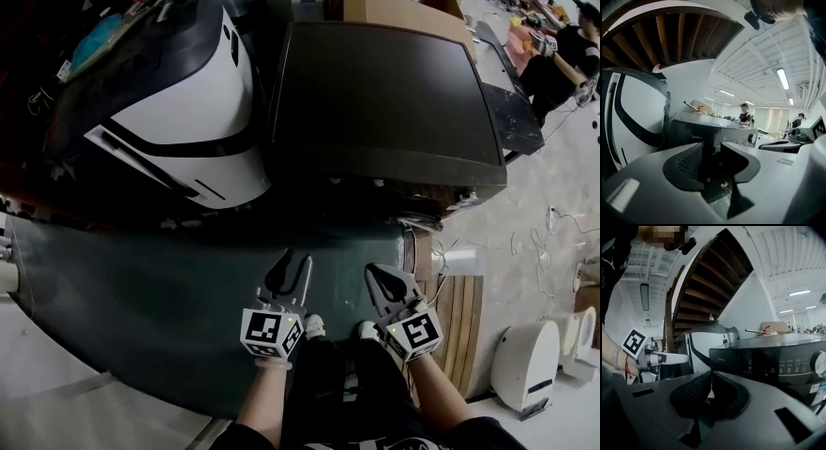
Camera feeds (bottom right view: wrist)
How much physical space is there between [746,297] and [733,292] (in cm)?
41.6

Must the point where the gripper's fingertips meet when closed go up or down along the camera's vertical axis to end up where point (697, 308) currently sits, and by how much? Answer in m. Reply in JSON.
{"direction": "up", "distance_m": 0.745}

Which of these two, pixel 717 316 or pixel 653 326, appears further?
pixel 653 326

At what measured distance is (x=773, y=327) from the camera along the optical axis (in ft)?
3.621

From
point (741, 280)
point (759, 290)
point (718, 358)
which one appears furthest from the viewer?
point (741, 280)

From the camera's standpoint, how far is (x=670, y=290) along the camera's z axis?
125.9cm

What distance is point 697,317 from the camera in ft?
5.454

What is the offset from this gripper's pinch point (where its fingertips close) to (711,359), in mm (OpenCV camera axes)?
(-8, 71, 266)

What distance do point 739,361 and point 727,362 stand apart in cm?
6.1

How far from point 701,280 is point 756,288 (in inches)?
52.46

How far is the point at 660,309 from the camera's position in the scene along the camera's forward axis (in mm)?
2391

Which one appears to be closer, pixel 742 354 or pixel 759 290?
pixel 742 354

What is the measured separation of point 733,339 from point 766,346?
1.099 metres

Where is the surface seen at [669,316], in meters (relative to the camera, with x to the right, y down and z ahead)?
(-1.096, -0.530, 1.391)

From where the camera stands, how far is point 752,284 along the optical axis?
1.279 m

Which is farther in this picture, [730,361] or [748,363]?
[730,361]

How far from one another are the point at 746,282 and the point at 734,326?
50.36 inches

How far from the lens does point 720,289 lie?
4.531 feet

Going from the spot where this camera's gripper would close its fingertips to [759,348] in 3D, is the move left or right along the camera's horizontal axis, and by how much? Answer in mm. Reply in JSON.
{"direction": "right", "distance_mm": 160}

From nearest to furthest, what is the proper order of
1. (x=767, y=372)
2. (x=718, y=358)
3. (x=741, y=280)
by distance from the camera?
1. (x=767, y=372)
2. (x=718, y=358)
3. (x=741, y=280)

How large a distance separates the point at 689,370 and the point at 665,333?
1129mm

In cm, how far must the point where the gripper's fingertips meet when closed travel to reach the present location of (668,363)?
11.3

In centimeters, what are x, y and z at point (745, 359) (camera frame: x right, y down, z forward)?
(11.8, 7.9, 22.8)

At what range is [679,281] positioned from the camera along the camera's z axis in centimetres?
103.6

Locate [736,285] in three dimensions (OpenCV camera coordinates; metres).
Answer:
(0.611, -1.439, 1.493)

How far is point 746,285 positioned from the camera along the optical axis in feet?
4.527

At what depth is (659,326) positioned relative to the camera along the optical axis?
12.506 feet
